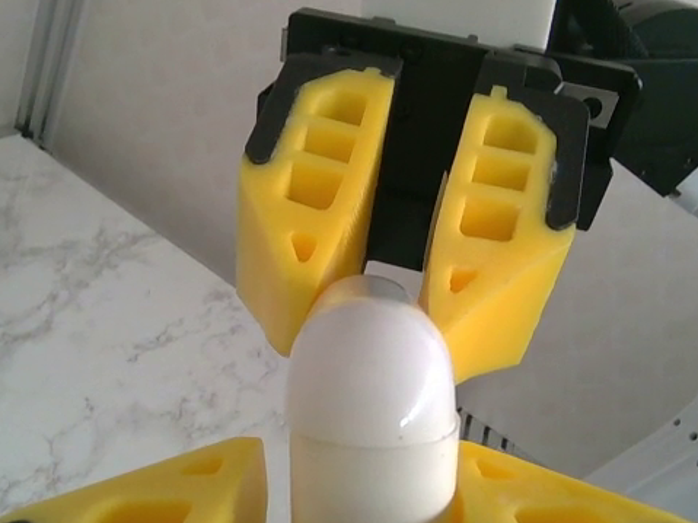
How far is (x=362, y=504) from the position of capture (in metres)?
0.068

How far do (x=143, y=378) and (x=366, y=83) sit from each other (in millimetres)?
503

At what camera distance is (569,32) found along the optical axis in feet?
0.673

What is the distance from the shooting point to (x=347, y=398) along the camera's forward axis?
0.066m

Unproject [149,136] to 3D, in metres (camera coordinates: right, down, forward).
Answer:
(-0.274, -0.171, 0.784)

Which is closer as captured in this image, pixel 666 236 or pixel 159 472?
pixel 159 472

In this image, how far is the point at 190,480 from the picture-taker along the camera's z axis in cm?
6.8

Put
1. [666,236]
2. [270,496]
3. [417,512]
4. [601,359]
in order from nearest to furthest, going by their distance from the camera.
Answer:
[417,512], [270,496], [666,236], [601,359]

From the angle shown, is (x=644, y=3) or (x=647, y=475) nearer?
(x=644, y=3)

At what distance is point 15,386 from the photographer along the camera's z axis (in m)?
0.484

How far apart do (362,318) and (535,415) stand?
0.765 meters

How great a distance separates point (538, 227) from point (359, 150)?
1.51 inches

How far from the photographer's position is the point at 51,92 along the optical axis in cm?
78.9

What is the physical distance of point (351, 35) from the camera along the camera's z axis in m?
0.148

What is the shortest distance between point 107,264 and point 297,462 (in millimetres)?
646

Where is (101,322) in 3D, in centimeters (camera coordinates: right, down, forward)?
(-25.9, 6.4, 58.6)

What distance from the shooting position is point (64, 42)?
754 mm

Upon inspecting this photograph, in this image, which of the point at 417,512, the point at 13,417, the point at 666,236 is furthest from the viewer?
the point at 666,236

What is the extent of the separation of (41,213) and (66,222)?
0.092ft

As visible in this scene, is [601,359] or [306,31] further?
[601,359]

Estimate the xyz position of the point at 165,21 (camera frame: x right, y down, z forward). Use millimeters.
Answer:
(-228, -297, 716)

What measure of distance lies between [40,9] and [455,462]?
833 millimetres

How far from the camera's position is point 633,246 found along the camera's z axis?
0.645 metres
